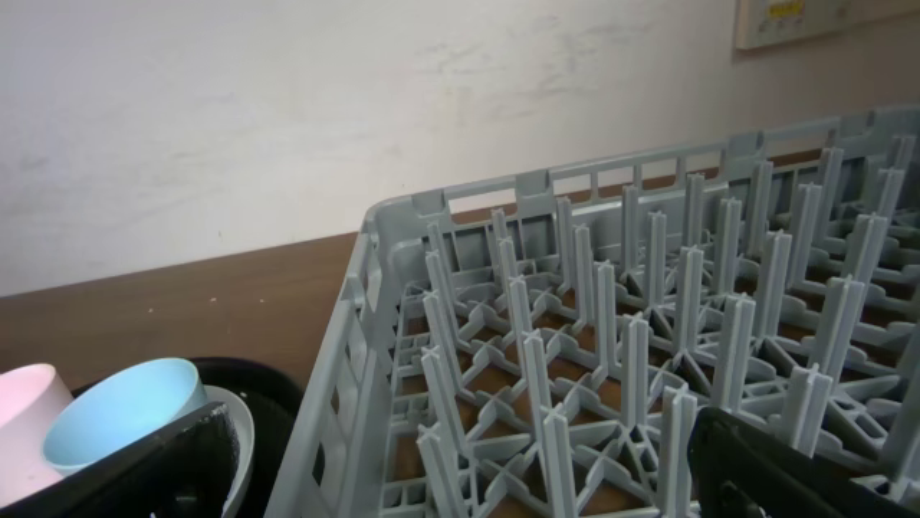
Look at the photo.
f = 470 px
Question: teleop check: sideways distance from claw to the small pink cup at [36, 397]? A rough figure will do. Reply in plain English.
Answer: Around 10 in left.

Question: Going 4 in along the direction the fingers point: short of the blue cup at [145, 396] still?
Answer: yes

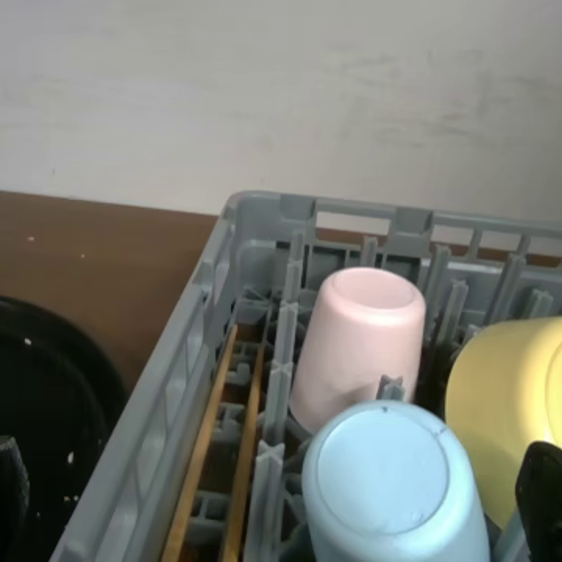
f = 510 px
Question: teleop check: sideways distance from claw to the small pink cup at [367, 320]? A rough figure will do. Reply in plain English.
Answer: Around 2 in right.

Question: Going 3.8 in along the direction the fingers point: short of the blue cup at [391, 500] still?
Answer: no

